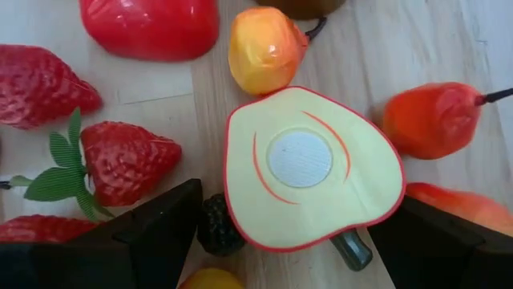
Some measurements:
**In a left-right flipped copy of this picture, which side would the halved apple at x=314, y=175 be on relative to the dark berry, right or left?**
Left

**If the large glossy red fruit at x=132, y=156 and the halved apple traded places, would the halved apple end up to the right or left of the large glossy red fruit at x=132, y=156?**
Left

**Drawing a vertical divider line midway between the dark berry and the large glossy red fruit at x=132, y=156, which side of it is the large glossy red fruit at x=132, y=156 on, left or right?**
Left

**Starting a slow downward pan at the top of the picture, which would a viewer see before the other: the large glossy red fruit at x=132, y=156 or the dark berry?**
The large glossy red fruit

